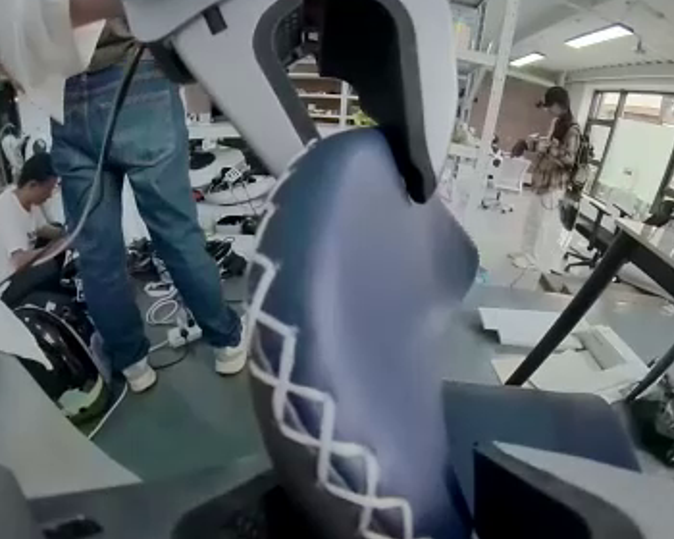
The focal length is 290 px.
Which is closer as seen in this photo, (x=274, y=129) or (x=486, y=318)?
(x=274, y=129)

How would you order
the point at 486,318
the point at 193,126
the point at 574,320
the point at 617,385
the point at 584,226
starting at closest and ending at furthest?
the point at 574,320 < the point at 617,385 < the point at 486,318 < the point at 193,126 < the point at 584,226

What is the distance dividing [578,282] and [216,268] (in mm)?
2605

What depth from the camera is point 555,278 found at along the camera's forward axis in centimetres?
204.3

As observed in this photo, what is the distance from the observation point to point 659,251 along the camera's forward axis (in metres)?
0.287

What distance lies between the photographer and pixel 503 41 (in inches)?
38.10

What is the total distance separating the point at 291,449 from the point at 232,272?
5.413ft

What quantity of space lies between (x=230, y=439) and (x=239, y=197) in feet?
3.870

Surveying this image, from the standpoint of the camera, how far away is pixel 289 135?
0.099 meters

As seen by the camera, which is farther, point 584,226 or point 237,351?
point 584,226

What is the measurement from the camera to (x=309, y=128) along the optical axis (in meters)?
0.102

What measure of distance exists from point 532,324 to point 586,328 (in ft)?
0.947

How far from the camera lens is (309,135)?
102 mm

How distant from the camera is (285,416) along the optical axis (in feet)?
0.208

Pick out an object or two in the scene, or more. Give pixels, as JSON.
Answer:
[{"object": "backrest", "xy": [353, 318]}]

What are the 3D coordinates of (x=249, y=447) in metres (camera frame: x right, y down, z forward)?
(-0.305, 0.562, 0.848)

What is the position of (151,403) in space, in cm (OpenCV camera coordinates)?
(-70.4, 46.5, 95.8)

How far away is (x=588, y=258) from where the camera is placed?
2.422 metres
